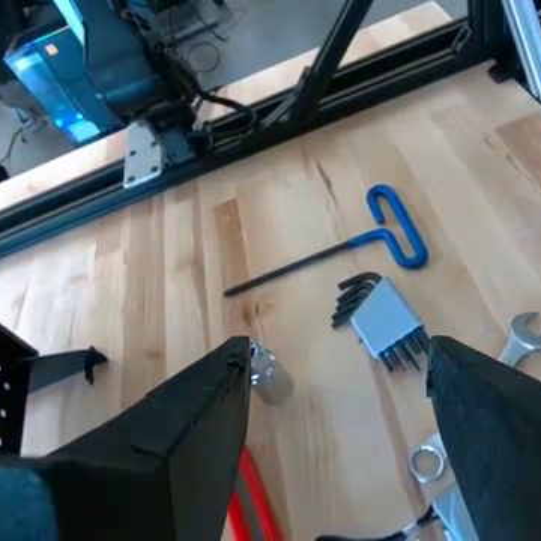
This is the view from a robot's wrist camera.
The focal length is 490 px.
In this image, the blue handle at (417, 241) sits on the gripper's right.
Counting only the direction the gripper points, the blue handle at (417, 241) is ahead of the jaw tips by 29.8 centimetres.
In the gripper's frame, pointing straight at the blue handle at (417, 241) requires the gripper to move down.
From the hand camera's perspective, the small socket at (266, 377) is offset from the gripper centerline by 13.3 centimetres down.
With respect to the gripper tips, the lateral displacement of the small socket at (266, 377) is 3.6 centimetres to the left.
